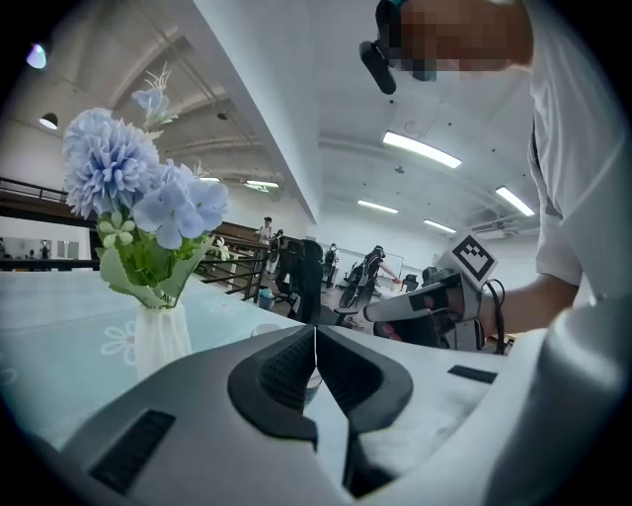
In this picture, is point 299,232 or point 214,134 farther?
point 299,232

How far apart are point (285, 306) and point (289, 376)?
2695 millimetres

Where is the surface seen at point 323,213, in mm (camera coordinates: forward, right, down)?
(5326, 295, -1427)

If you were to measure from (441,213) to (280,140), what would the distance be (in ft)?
17.590

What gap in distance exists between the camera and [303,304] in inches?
51.11

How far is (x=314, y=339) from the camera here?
98 millimetres

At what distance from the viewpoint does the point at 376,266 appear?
2.369 m

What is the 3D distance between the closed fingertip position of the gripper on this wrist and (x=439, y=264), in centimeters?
19.7

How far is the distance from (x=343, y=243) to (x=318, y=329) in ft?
17.375

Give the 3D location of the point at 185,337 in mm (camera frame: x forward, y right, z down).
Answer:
(123, -146, 95)

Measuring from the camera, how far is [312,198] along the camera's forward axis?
3.785m

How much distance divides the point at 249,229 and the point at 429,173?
570.8cm

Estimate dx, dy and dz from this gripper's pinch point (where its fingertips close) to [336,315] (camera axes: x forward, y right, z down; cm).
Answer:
(136.2, 20.9, 59.6)

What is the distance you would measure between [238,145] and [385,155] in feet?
11.998

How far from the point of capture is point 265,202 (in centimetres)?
527.3

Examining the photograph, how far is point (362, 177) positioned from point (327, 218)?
2003mm

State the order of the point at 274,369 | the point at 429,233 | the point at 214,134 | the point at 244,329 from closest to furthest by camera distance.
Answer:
the point at 274,369
the point at 244,329
the point at 214,134
the point at 429,233

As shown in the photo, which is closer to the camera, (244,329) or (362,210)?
(244,329)

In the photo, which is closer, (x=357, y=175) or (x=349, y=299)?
(x=349, y=299)

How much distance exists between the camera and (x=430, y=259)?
5.012m

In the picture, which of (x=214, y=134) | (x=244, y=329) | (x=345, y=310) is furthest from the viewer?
(x=214, y=134)

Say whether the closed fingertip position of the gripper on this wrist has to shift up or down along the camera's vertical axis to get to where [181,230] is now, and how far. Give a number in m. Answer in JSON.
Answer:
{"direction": "up", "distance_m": 0.068}

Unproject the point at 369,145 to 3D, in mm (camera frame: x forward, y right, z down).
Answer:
(2594, 1122, -2214)

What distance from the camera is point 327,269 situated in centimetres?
524.4

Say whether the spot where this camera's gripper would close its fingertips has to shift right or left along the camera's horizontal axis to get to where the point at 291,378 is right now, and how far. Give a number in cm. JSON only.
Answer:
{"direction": "left", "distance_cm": 2.2}

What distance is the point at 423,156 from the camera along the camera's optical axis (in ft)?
7.640

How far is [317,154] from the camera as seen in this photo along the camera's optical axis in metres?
3.024
